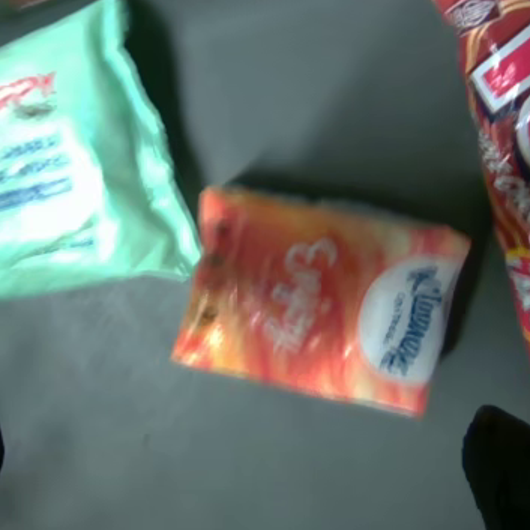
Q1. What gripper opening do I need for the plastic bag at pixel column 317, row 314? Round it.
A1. 0.07 m

